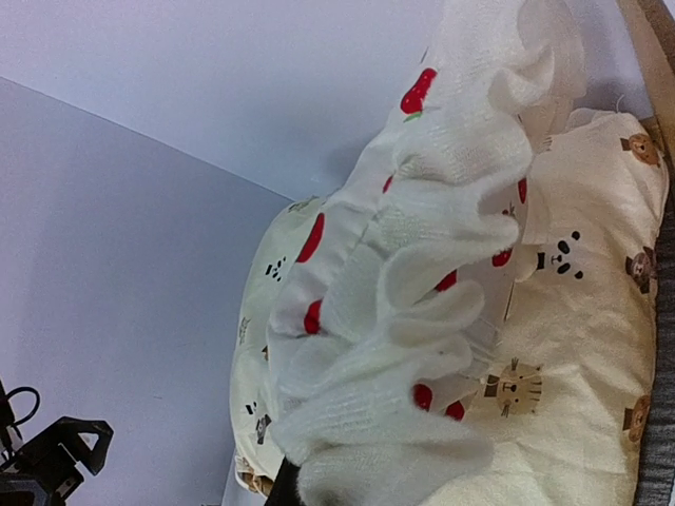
**Question:** What's the depth of the spot at 63,284 in this frame? Answer in a sentence.
**Answer:** In this image, the depth of the spot at 63,284 is roughly 21.0 inches.

**Question:** What's the depth of the spot at 169,133 in this frame? Answer in a sentence.
**Answer:** In this image, the depth of the spot at 169,133 is roughly 23.2 inches.

**Question:** What's the depth of the spot at 181,180 in this frame? Answer in a sentence.
**Answer:** In this image, the depth of the spot at 181,180 is roughly 26.4 inches.

**Question:** What's the depth of the spot at 340,181 in this frame? Answer in a sentence.
**Answer:** In this image, the depth of the spot at 340,181 is roughly 24.8 inches.

**Question:** What's the depth of the spot at 244,357 in this frame? Answer in a sentence.
**Answer:** In this image, the depth of the spot at 244,357 is roughly 13.6 inches.

**Question:** What's the depth of the spot at 291,187 in this frame? Answer in a sentence.
**Answer:** In this image, the depth of the spot at 291,187 is roughly 28.6 inches.

**Question:** Say the depth of the spot at 104,390. Answer in a sentence.
**Answer:** The distance from the camera to the spot at 104,390 is 22.4 inches.

